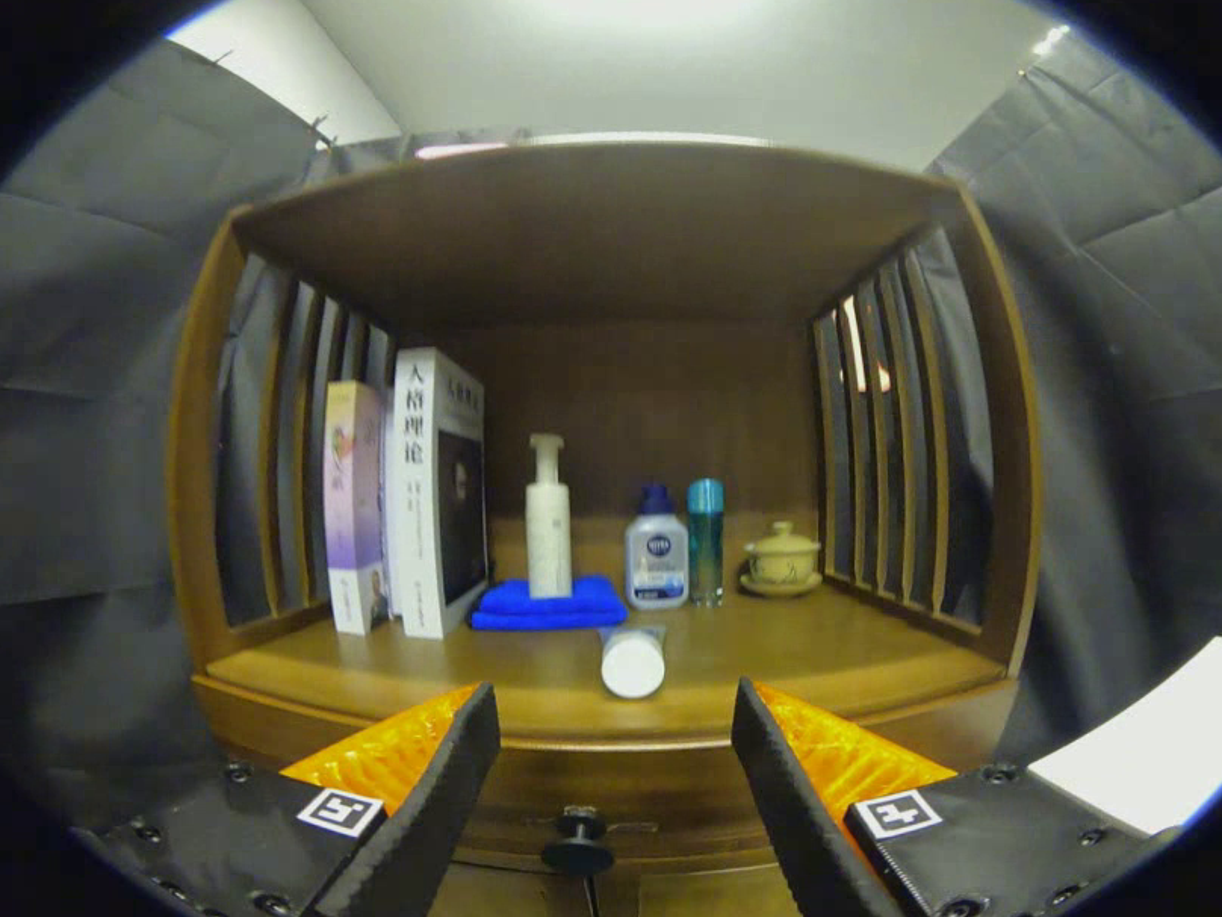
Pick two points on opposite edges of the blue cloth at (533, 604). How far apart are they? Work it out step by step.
Real span ≈ 12.4 cm
Edges: (477, 608), (621, 599)
Span in the image = √((621 − 477)² + (608 − 599)²) = 144 px
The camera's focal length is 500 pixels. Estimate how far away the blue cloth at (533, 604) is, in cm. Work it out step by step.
Distance from the camera = focal length × real span / span in the image = 500 × 12.4 / 144 = 43.1 cm
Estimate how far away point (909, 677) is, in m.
0.253
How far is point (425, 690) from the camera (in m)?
0.263
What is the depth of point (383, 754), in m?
0.093
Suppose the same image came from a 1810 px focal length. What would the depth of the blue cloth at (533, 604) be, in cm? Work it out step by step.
Distance from the camera = focal length × real span / span in the image = 1810 × 12.4 / 144 = 155.9 cm
